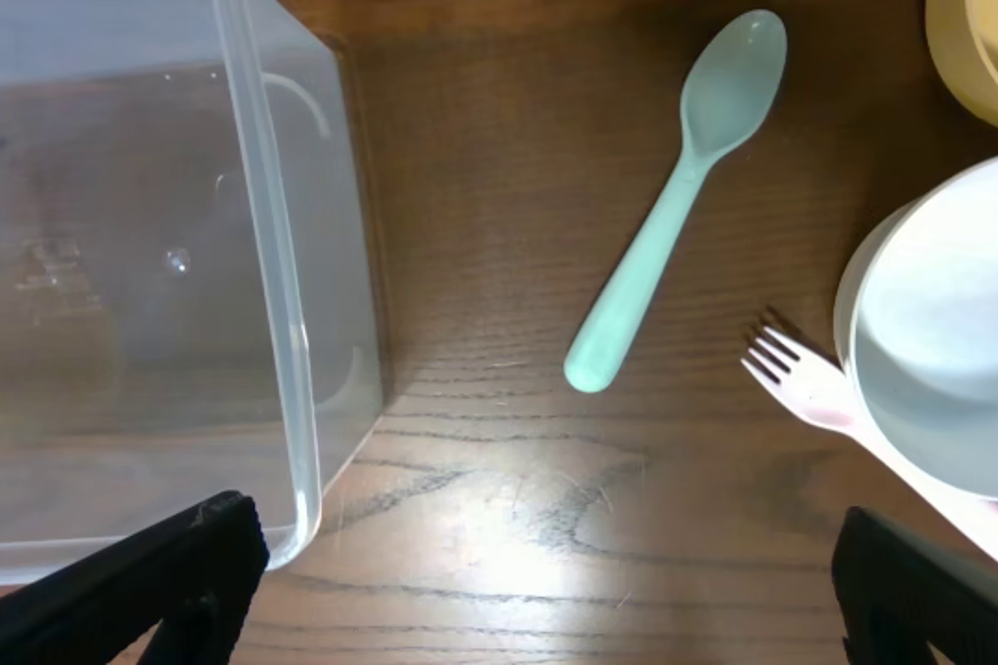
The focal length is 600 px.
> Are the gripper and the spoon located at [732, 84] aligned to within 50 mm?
No
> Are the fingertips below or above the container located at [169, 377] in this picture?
Below
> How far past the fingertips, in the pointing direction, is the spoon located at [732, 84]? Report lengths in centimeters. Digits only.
17.2
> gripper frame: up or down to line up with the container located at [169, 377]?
down
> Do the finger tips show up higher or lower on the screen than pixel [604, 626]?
Higher
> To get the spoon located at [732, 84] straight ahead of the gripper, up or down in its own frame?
up
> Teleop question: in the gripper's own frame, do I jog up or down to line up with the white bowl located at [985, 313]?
down
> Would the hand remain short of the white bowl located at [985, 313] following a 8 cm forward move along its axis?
Yes
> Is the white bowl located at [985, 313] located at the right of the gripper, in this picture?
Yes
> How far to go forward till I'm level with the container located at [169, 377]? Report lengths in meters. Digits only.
0.168
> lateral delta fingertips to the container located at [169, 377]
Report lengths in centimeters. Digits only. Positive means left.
17.2
